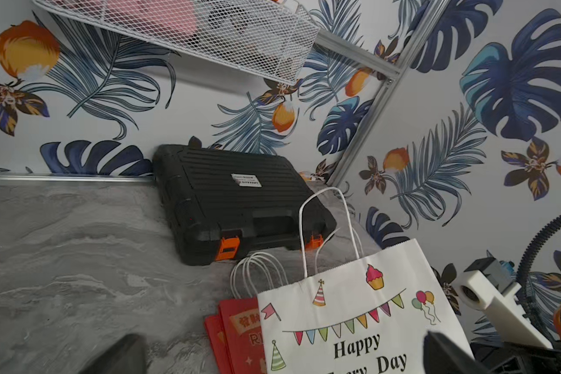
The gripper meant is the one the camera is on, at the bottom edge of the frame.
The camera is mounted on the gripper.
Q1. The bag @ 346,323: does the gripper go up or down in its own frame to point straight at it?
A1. It's down in the gripper's frame.

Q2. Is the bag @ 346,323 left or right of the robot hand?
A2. The answer is right.

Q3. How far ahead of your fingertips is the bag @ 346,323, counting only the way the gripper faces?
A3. 14.8 centimetres ahead.

